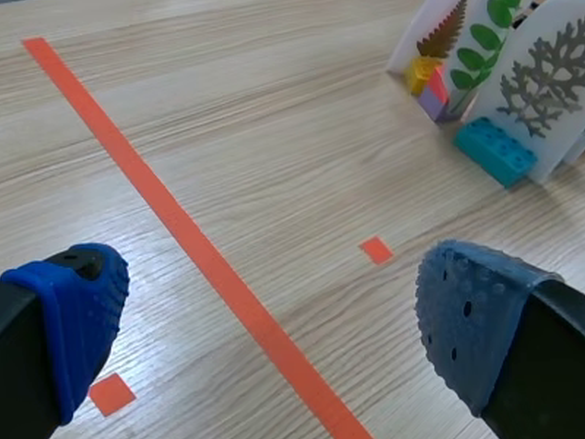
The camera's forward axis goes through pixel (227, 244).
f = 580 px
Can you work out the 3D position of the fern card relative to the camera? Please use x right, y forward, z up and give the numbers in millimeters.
(198, 526, 200)

